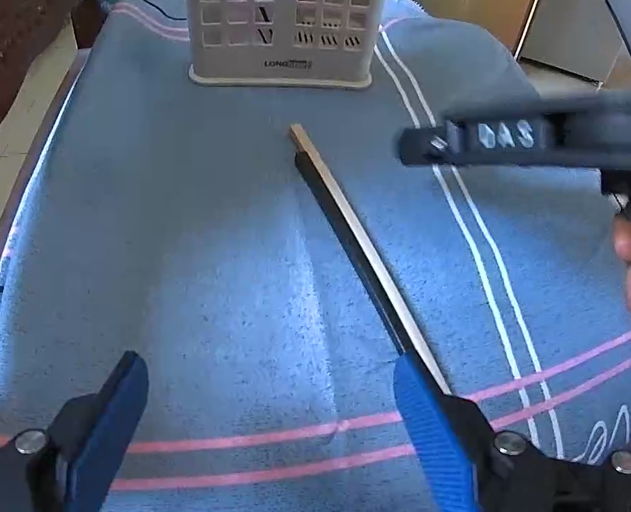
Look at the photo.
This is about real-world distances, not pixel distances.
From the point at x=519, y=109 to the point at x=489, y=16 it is 44.2 inches.
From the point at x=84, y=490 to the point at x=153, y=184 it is 7.0 inches.
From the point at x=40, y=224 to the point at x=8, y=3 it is 4.9 inches.
